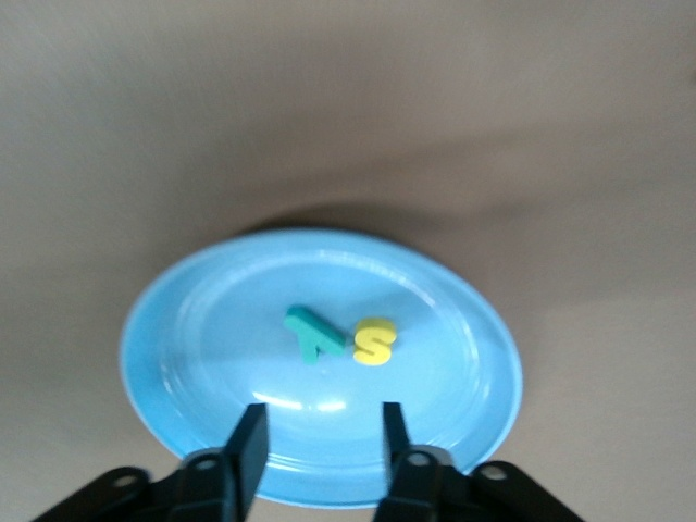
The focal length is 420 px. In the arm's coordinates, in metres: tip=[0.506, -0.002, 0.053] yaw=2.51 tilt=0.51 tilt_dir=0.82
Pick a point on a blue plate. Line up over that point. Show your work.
Blue plate: at (209, 348)
Going straight down, the gripper lands at: (335, 335)
Offset right in the image: about -0.066 m
Offset up in the image: about -0.013 m
Image right, in the arm's axes = (cos(yaw), sin(yaw)) = (cos(2.51), sin(2.51)) = (-0.807, 0.590)
Image up, in the arm's axes = (-sin(yaw), cos(yaw)) = (-0.590, -0.807)
Move = offset right * image right + offset up * image up = -0.066 * (-0.807, 0.590) + (-0.013) * (-0.590, -0.807) = (0.061, -0.028) m
Target = tip + move = (0.506, -0.002) + (0.061, -0.028) = (0.567, -0.030) m
Length of the move = sqrt(0.061^2 + (-0.028)^2) = 0.067 m
Already lined up (within 0.02 m)? 0.067 >= 0.02, so no
